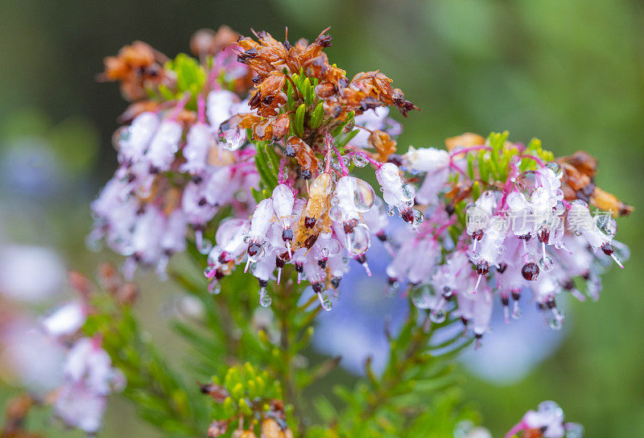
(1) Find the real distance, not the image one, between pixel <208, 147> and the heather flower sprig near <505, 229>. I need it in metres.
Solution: 0.039 m
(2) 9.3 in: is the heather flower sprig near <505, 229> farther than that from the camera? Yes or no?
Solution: no
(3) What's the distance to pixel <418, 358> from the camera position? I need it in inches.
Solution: 5.3 in
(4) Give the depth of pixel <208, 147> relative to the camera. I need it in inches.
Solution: 4.8 in
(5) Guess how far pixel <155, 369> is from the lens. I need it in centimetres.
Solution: 14.2 cm
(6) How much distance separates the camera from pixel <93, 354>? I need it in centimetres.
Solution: 13.5 cm
